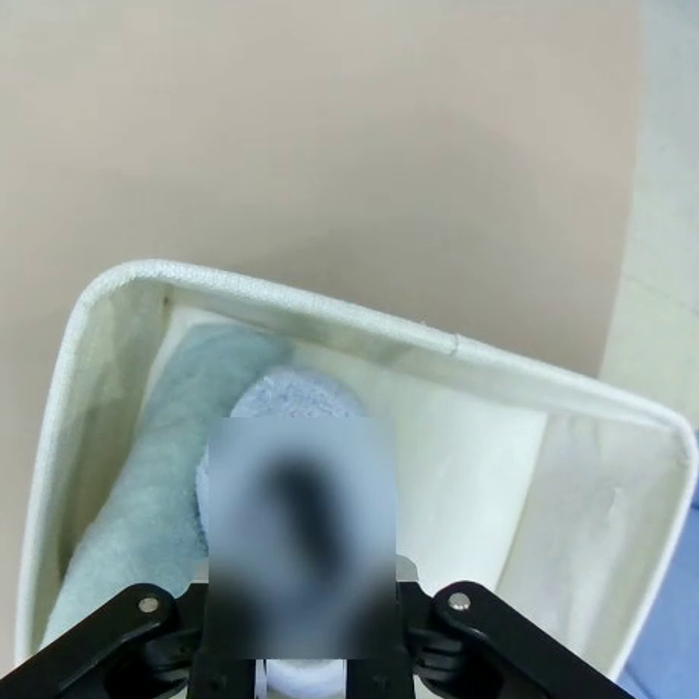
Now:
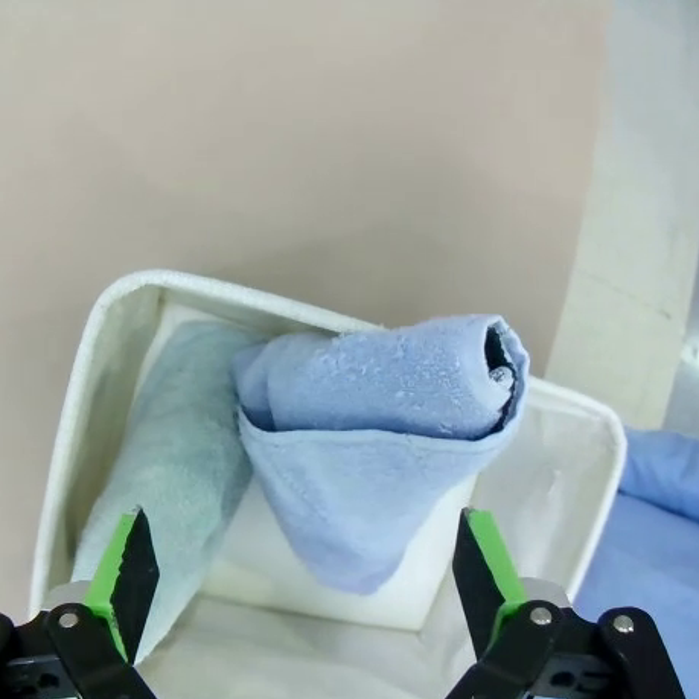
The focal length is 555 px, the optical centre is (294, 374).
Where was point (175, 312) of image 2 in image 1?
[185, 315]
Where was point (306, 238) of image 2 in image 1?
[331, 229]
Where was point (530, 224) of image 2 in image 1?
[577, 212]
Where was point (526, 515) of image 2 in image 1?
[581, 537]
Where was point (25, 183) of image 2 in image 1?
[20, 177]
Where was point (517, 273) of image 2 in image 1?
[564, 266]
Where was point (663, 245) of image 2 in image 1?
[696, 243]
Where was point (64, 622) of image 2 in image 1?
on the gripper
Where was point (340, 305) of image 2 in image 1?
[370, 304]
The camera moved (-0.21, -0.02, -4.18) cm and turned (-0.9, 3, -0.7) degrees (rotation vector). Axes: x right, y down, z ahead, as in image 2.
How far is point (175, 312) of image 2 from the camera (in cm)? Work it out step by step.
In image 1: (185, 315)
Lens distortion: small
Without the rotation = (185, 315) rotated by (0.9, -3, 0.7) degrees = (155, 304)
Shift in x = 155 - 175 = -20 px
Pixels from centre = 155 - 294 = -139 px
Depth = (focal length · move right - pixels from centre · move ahead) / shift = (555 · (-0.21) - (-139) · (-4.18)) / (-20) = (-116.55 - 581.02) / (-20) = -697.57 / (-20) = 34.9 cm
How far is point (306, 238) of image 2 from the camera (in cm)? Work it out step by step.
In image 1: (331, 229)
Lens distortion: small
Without the rotation = (331, 229) rotated by (0.9, -3, 0.7) degrees = (304, 220)
Shift in y = 220 - 238 = -18 px
Pixels from centre = 220 - 374 = -154 px
Depth = (focal length · move down - pixels from centre · move ahead) / shift = (555 · (-0.02) - (-154) · (-4.18)) / (-18) = (-11.1 - 643.72) / (-18) = -654.82 / (-18) = 36.4 cm
